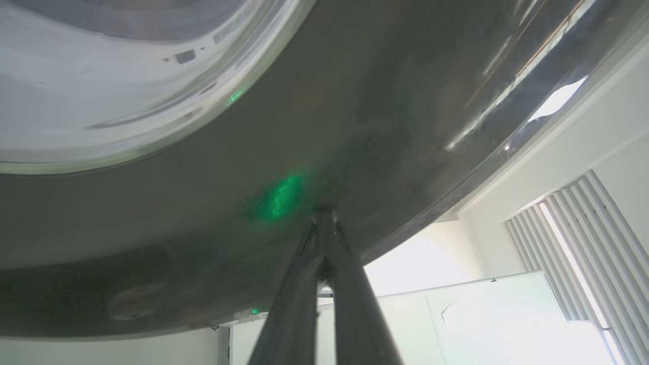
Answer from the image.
The camera is separated from the spot at (445, 313) by 4.0 feet.
The spot at (538, 313) lies at a distance from the spot at (576, 122) of about 4.9 feet.
The range from the camera to the spot at (592, 105) is 5.5 feet.
From the camera's viewpoint, the farther of the spot at (538, 313) and the spot at (576, 122) is the spot at (576, 122).
Seen from the camera, of the spot at (592, 151) and the spot at (541, 181) the further one is the spot at (541, 181).
